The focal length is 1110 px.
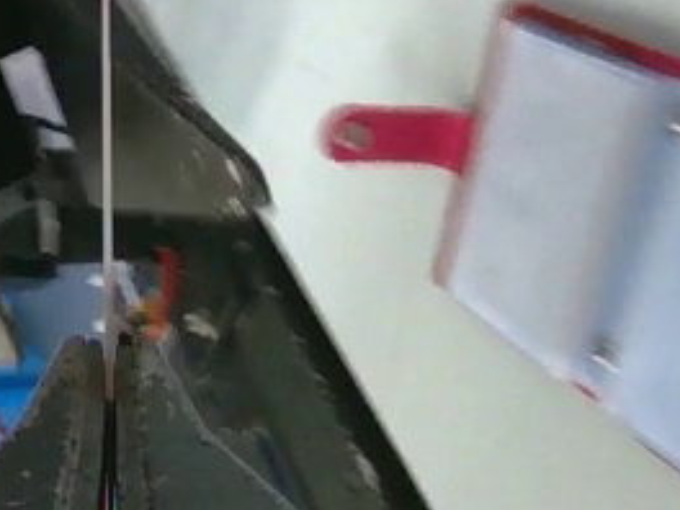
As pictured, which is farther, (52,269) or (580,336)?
(52,269)

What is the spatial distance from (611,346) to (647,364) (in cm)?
1.3

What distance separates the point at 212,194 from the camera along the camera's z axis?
0.953ft

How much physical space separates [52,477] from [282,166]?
41.9 centimetres

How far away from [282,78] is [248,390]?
149 millimetres

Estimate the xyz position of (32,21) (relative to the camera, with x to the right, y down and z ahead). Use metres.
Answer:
(-0.090, -0.068, 0.311)

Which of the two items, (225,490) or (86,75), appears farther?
(86,75)

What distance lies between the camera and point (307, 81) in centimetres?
48.5

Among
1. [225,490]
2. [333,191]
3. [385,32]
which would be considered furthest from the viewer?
[333,191]

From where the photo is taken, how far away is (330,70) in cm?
46.9

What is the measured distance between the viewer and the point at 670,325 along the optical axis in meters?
0.323

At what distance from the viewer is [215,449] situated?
101mm

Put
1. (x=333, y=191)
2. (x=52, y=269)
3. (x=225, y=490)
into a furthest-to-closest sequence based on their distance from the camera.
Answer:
(x=52, y=269), (x=333, y=191), (x=225, y=490)

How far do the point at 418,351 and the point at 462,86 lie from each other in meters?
0.101

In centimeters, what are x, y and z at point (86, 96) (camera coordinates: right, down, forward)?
(-7.2, -4.5, 30.8)

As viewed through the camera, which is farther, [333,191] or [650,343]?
[333,191]

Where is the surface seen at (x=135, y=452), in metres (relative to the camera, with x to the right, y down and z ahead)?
(-0.019, 0.018, 0.099)

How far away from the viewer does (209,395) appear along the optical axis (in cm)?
56.6

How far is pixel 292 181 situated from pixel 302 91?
0.132ft

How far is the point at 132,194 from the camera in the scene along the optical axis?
0.314 meters

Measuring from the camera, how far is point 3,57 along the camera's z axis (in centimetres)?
30.7

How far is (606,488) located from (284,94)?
0.225 meters

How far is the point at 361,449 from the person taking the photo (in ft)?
1.530
